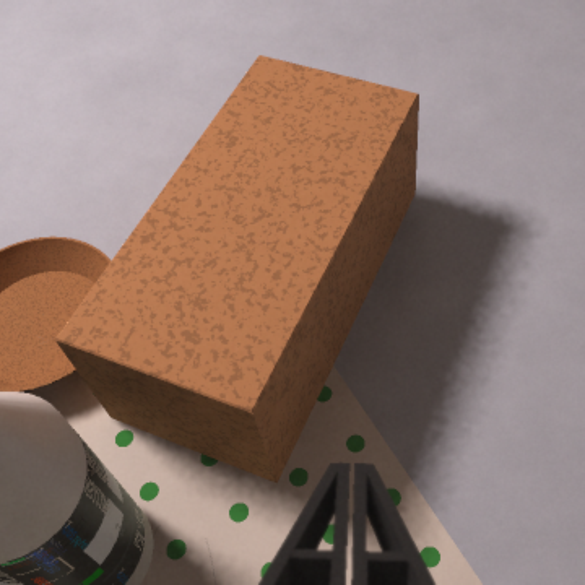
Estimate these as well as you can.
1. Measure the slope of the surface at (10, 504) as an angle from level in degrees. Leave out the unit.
63
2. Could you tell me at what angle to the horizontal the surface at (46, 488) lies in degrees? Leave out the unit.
63
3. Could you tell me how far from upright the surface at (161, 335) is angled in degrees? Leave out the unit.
90
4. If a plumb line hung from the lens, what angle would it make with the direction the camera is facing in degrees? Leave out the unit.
35
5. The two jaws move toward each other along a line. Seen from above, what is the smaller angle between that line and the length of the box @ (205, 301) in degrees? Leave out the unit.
69
